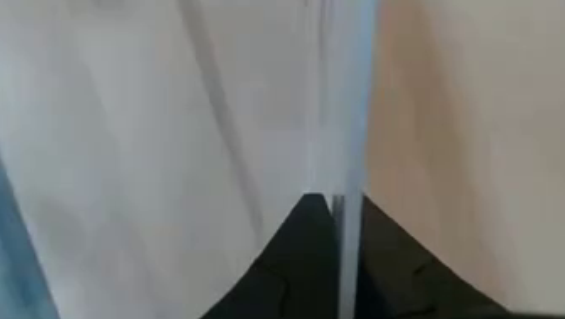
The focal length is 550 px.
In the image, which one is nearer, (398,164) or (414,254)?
(414,254)

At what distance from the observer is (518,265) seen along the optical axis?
185mm

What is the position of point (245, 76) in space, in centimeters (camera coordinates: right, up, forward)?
(-1.3, 2.9, 18.9)

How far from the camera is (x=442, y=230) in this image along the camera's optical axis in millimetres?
188

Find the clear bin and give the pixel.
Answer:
(351, 107)

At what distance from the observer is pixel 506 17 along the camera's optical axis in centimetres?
16.4

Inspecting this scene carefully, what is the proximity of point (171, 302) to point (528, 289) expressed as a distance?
0.433ft

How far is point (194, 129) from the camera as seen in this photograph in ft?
0.652

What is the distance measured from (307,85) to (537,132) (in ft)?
0.239

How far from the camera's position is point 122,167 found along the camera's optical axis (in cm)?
21.1

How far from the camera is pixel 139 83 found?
199 millimetres

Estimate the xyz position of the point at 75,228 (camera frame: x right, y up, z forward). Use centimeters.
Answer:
(-8.5, -2.8, 22.5)

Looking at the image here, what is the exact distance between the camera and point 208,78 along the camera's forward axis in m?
0.192

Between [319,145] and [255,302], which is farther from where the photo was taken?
[319,145]

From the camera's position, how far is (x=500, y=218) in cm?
18.2

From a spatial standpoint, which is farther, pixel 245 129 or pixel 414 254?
pixel 245 129
